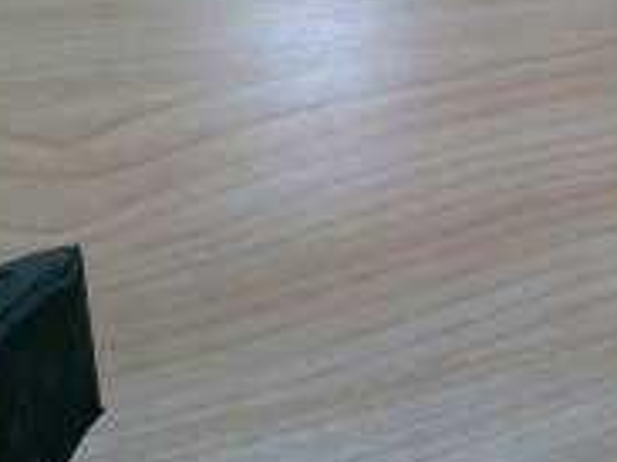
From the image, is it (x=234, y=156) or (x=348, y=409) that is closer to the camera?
(x=348, y=409)

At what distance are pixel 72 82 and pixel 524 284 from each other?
0.113 m

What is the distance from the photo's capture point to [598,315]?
0.136 m

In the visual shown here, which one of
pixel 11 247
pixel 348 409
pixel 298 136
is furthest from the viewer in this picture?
pixel 298 136

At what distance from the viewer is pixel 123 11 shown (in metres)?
0.196

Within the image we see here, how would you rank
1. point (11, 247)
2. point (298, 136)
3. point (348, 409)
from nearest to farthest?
point (348, 409)
point (11, 247)
point (298, 136)

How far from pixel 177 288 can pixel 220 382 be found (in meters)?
0.022

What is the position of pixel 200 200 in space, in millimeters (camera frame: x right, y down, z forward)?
(-22, -6, 153)

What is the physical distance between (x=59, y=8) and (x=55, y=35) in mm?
12

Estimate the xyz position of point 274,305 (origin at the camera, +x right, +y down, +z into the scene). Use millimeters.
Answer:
(-6, 14, 136)

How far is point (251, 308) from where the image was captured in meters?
0.136

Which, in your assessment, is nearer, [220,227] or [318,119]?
[220,227]

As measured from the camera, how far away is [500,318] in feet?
0.444

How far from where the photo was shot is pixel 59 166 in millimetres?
158

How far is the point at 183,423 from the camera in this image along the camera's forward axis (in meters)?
0.120

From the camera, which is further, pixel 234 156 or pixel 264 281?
pixel 234 156

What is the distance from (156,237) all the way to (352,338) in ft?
0.145

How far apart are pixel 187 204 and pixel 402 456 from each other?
68mm

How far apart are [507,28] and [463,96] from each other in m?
0.033

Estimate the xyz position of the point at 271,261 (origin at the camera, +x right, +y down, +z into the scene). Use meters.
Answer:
(-0.007, 0.006, 0.143)

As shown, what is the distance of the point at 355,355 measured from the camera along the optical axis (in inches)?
5.09

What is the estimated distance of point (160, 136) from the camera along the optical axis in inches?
6.51

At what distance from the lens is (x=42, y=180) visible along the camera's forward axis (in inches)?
6.13
